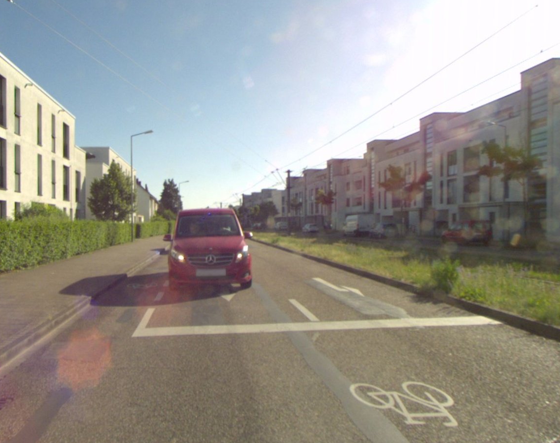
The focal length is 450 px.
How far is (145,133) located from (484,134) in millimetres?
29981

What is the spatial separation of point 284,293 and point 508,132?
1447 inches

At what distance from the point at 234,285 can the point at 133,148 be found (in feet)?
87.2

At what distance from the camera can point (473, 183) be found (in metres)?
46.4

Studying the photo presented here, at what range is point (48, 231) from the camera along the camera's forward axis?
46.9 ft

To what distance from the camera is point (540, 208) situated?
39.4 m

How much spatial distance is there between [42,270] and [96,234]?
8053 millimetres

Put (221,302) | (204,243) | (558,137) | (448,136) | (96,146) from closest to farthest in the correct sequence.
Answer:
(221,302) < (204,243) < (558,137) < (96,146) < (448,136)

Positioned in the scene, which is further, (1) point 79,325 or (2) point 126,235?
(2) point 126,235

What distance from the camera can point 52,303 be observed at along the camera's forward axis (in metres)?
8.16

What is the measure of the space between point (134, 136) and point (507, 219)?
2802 centimetres

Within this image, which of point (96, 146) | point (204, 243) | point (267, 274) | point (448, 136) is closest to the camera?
point (204, 243)

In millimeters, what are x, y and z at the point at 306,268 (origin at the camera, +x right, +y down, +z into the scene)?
(680, 1600, 15582)

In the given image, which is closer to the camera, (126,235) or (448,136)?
(126,235)

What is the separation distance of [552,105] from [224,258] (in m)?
34.4

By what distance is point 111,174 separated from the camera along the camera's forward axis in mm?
34608

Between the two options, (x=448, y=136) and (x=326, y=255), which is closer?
(x=326, y=255)

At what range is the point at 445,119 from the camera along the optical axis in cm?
5189

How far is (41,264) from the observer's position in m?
14.8

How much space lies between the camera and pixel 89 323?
7.17 meters

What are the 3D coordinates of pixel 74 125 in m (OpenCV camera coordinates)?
(-14.78, -6.80, 29.50)

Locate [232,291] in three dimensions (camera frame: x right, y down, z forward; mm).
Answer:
(-1290, 1694, 10800)

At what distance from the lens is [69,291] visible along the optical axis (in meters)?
9.64
